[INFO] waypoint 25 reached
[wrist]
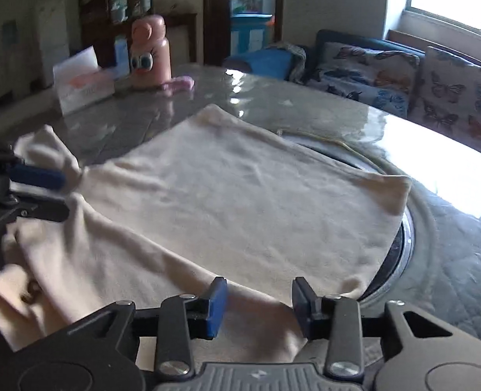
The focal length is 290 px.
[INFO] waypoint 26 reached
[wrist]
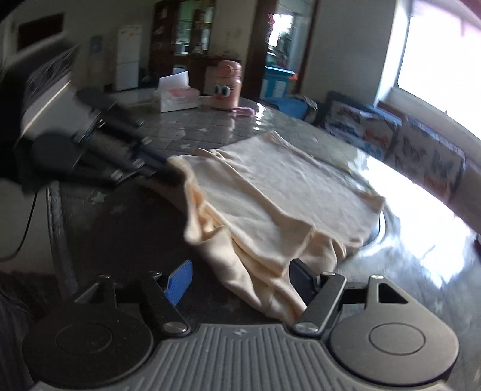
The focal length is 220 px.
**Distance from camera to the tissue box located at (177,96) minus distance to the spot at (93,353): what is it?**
0.5 m.

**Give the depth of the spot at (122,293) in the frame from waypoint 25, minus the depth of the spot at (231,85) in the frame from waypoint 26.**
-0.4 m.

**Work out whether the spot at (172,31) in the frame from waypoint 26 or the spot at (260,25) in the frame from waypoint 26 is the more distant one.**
The spot at (172,31) in the frame from waypoint 26.

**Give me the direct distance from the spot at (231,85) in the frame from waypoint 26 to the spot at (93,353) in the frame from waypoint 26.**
0.7 m.

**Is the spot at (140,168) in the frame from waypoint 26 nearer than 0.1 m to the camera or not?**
Nope.

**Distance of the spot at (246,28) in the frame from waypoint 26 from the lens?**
2.1 m.

